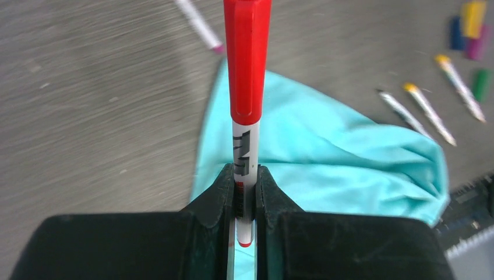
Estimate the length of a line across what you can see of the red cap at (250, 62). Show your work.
Real size ~ 1.1 cm
Edges: (228, 62), (265, 62)
Apparent size = 265 - 228 = 37 px
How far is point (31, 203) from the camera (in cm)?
24.2
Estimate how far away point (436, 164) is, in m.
0.301
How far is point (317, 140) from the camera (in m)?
0.285
